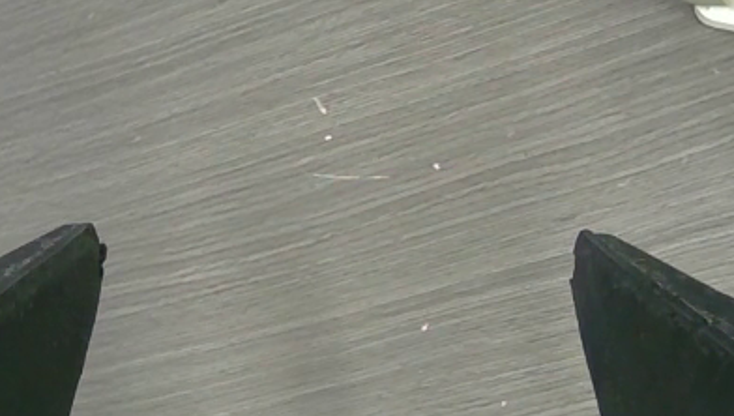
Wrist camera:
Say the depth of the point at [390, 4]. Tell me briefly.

Somewhere near 399 mm.

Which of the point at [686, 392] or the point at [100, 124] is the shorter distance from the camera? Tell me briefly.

The point at [686, 392], I think.

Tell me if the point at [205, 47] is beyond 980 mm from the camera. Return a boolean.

false

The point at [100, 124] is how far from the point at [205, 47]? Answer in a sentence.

It comes to 70 mm.

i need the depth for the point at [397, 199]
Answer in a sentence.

It's roughly 375 mm from the lens.

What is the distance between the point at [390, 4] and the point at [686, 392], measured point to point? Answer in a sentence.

That's roughly 322 mm.

